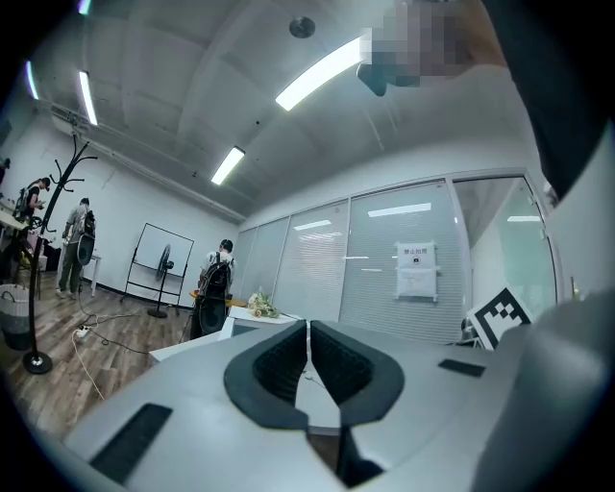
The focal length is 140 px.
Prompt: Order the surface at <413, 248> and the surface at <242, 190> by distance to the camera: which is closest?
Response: the surface at <413, 248>

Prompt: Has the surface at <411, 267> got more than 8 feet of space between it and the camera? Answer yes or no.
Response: no

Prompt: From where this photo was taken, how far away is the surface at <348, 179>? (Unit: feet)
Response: 5.6 feet

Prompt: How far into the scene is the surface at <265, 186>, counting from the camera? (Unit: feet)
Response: 11.2 feet

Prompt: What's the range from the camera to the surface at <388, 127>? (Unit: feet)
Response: 5.0 feet

